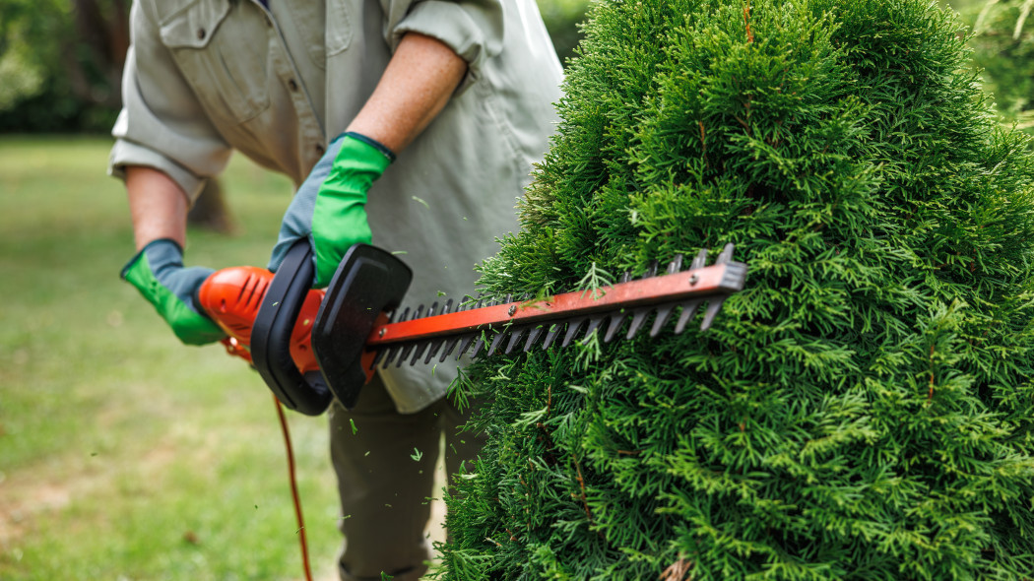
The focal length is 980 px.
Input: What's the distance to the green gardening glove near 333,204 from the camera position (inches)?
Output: 56.0 inches.
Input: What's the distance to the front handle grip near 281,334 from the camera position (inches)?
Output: 52.3 inches.
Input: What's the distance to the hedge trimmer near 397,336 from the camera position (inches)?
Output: 51.4 inches.
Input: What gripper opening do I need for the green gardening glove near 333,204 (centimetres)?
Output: 11.5 centimetres.
